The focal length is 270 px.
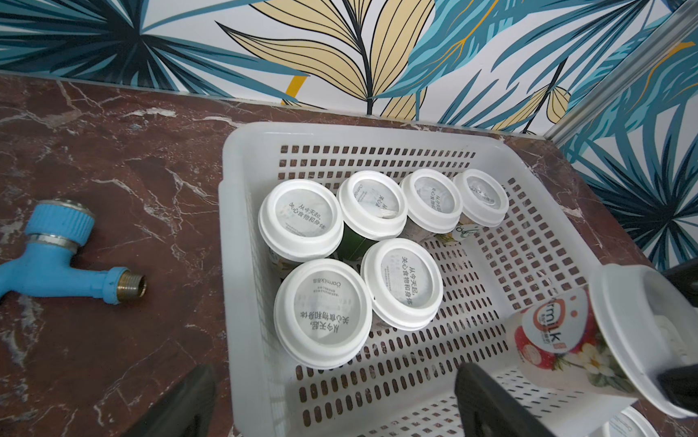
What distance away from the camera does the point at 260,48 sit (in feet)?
1.245

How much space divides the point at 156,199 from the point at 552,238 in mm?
432

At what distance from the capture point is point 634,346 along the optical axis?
5.43 inches

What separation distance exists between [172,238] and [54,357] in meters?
0.113

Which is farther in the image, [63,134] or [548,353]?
[63,134]

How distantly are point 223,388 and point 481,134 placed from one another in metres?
0.615

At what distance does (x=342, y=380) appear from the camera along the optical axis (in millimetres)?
244

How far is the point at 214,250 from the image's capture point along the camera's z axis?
269 millimetres

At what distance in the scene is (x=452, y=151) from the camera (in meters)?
0.338

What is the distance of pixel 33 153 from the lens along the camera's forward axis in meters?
0.256

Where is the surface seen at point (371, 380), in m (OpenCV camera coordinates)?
(0.020, 0.139, 0.252)

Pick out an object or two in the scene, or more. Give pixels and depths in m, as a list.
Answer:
- cup [571,341]: 0.168 m

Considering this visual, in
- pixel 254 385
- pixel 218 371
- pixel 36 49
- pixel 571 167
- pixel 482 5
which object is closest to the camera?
pixel 254 385

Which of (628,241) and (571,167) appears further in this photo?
(571,167)

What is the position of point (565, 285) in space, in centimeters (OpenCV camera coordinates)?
(23.2, 6.8, 30.7)

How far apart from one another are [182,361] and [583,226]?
0.659 metres

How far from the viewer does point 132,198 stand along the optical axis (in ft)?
0.877

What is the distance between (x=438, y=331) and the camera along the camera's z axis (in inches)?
11.93
